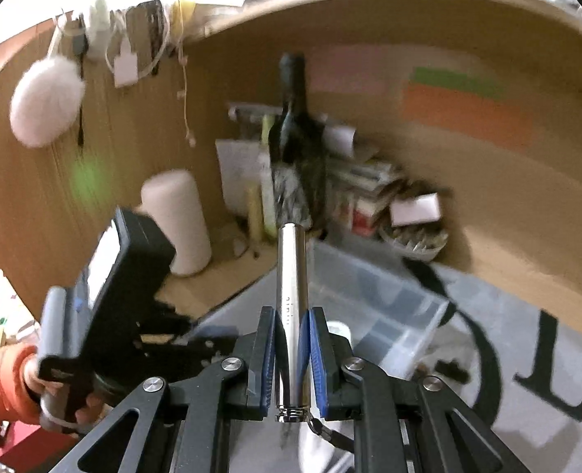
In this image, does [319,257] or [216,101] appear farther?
[216,101]

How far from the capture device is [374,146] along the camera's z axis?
0.399 meters

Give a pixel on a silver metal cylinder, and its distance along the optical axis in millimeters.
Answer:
(292, 277), 120 millimeters

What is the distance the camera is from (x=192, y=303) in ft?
1.079

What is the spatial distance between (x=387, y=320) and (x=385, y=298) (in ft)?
0.111

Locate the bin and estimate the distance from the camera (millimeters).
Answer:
(378,293), 247 millimeters

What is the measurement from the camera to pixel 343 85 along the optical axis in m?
0.381

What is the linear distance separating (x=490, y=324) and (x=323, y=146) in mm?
316

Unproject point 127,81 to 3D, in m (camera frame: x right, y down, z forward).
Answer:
(-0.222, -0.218, 0.247)

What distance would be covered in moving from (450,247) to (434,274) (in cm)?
9.3

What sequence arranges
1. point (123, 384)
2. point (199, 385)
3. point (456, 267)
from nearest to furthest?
point (199, 385) < point (123, 384) < point (456, 267)

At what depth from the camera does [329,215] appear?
372mm

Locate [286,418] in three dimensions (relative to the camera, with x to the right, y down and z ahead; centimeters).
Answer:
(-0.2, 7.3, 8.4)

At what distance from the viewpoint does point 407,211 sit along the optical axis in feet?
1.089

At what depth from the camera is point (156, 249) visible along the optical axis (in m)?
0.112

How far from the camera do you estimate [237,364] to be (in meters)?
0.075

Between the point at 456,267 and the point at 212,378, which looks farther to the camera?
the point at 456,267

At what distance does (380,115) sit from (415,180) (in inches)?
4.90

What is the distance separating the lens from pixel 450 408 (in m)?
0.049
